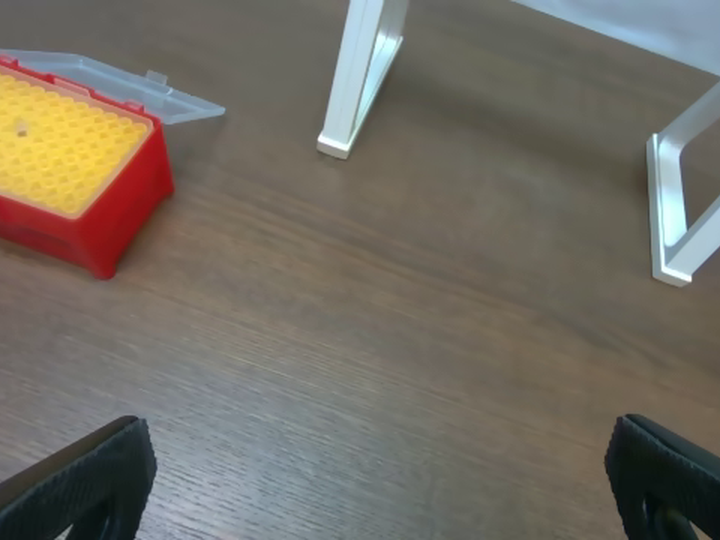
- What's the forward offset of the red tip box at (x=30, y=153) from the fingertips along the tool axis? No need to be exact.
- Approx. 0.18 m
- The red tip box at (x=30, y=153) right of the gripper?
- No
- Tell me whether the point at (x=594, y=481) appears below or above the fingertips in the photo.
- Below
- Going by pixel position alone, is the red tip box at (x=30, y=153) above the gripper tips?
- Yes
